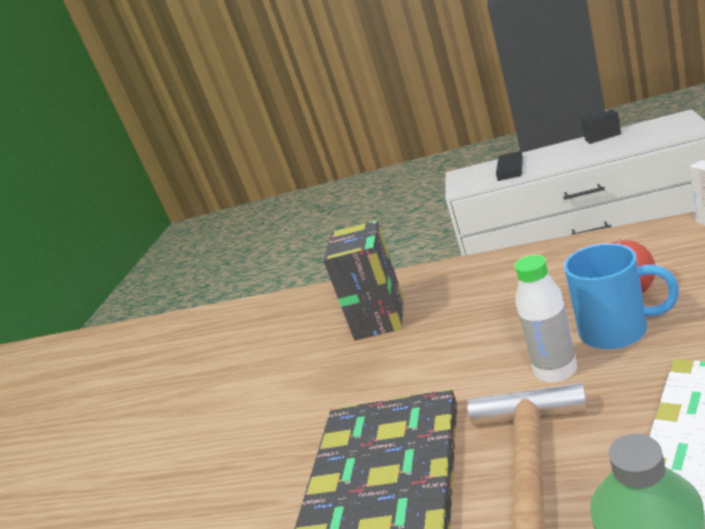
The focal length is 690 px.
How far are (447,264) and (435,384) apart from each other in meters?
0.275

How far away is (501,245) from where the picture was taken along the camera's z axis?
1.891 metres

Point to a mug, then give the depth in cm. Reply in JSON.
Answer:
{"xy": [612, 297], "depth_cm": 67.1}

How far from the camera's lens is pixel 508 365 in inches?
28.91

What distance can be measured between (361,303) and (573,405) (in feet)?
1.030

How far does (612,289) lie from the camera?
66.7 centimetres

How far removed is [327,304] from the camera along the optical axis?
0.999 metres

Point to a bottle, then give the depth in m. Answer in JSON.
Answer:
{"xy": [651, 523], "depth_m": 0.378}

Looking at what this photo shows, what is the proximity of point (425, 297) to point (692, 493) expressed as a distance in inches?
21.58

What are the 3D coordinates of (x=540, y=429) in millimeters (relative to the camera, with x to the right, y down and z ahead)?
(171, 150, 614)

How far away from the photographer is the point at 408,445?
0.648m

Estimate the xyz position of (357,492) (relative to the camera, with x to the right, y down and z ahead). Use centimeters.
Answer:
(0.5, 20.3, 61.7)

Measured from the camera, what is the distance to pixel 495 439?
25.37 inches

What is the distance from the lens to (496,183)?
1.844 metres

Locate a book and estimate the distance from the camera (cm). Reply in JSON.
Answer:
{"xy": [379, 492], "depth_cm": 60.8}

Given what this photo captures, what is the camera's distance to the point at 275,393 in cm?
83.9
